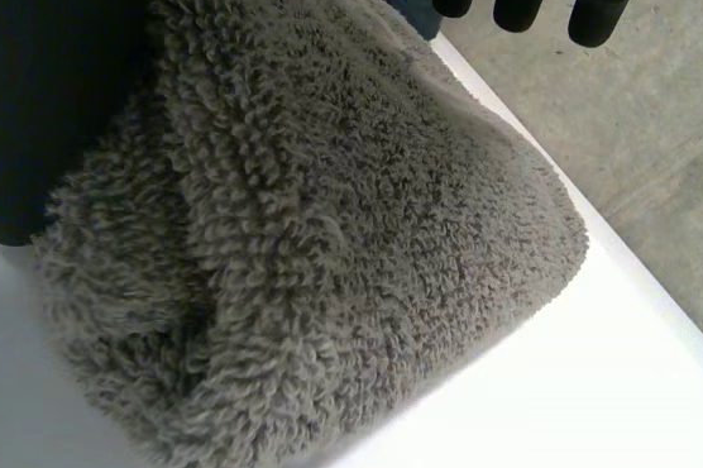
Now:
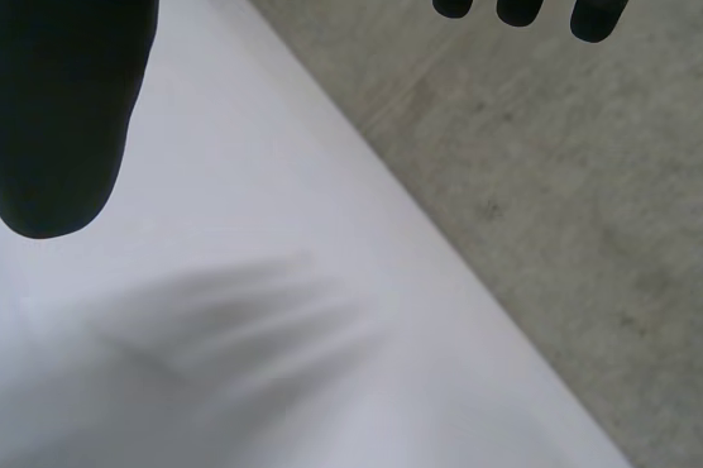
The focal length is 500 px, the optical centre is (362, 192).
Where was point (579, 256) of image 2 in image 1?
out of view
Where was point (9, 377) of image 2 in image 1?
out of view
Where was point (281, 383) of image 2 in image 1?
out of view
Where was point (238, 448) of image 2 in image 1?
out of view
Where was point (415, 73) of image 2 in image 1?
[686, 152]
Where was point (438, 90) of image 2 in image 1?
out of view
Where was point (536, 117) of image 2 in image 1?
out of view
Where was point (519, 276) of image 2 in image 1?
out of view
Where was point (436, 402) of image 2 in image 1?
out of view
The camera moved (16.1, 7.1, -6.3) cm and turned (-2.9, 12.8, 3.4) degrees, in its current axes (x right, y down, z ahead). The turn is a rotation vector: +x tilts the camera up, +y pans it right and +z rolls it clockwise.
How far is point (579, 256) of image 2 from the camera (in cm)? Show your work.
Match in image 1: out of view, so can't triangulate
Depth ≈ 60.1 cm
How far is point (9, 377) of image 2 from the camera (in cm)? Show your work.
Match in image 1: out of view, so can't triangulate
Depth ≈ 16.4 cm
